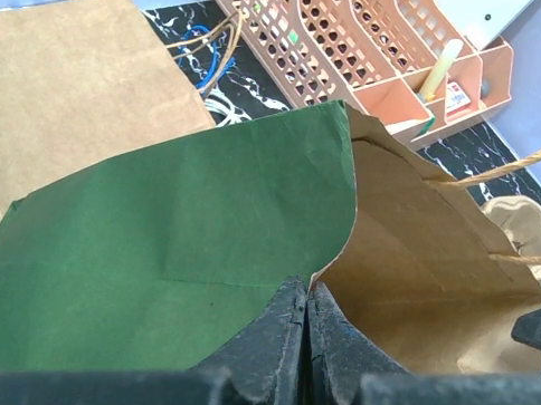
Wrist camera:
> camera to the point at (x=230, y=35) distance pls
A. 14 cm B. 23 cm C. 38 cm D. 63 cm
D
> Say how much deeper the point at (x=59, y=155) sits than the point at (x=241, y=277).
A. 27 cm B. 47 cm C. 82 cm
A
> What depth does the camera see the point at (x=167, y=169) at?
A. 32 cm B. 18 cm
B
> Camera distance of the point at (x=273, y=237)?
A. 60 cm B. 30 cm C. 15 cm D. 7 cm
C
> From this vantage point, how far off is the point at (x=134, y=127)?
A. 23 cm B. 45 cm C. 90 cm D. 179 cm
B
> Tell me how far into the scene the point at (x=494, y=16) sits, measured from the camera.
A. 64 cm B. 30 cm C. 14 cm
A
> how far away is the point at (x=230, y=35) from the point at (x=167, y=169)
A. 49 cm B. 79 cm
A
